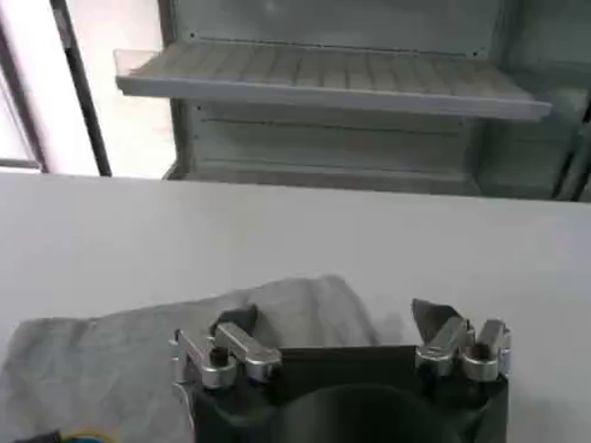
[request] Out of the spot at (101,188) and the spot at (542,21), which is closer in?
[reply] It looks like the spot at (101,188) is nearer.
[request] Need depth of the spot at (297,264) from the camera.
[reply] It's roughly 26.2 centimetres from the lens.
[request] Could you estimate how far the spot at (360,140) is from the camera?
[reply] 122.2 centimetres.
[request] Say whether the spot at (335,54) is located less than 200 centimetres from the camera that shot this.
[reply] yes
